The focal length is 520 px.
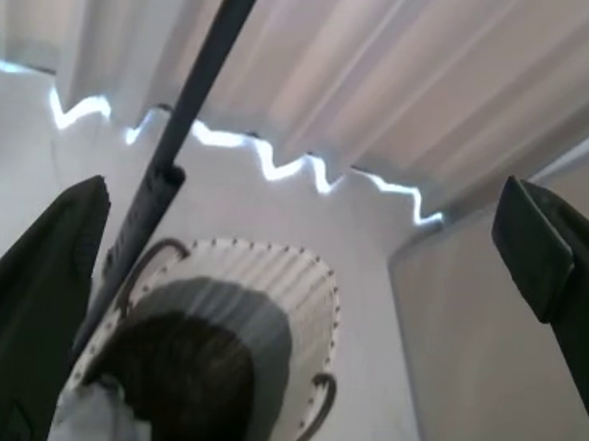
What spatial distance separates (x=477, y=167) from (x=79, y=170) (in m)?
1.191

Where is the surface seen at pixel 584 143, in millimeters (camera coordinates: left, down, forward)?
(-756, -202, 1383)

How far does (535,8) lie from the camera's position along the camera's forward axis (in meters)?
1.179

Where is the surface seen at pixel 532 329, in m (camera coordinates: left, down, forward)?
(-0.534, 0.246, 1.203)

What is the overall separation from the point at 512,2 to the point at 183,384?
1.099 meters

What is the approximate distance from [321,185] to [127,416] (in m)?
0.953

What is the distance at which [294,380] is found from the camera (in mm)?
884

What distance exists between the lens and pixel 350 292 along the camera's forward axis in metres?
1.504

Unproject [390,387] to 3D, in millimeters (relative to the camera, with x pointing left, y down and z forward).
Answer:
(-255, 446, 1412)

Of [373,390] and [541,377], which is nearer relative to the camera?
[541,377]

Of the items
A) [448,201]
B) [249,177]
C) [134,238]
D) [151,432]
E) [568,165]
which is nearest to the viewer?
[134,238]

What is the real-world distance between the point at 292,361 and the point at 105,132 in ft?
2.648

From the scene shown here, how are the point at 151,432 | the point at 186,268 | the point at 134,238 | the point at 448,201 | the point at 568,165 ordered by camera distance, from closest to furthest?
the point at 134,238 < the point at 186,268 < the point at 151,432 < the point at 568,165 < the point at 448,201

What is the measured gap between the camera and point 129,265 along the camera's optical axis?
62.9 centimetres

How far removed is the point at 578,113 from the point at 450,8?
515 millimetres

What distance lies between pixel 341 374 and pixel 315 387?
2.040 ft

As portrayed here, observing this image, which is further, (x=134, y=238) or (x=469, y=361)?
(x=469, y=361)

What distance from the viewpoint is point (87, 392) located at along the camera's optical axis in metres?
0.663

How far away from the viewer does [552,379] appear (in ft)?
3.713

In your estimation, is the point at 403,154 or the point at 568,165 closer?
the point at 568,165

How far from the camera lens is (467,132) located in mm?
1553

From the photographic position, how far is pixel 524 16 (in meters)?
1.194

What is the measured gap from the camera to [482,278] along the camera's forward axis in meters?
1.355
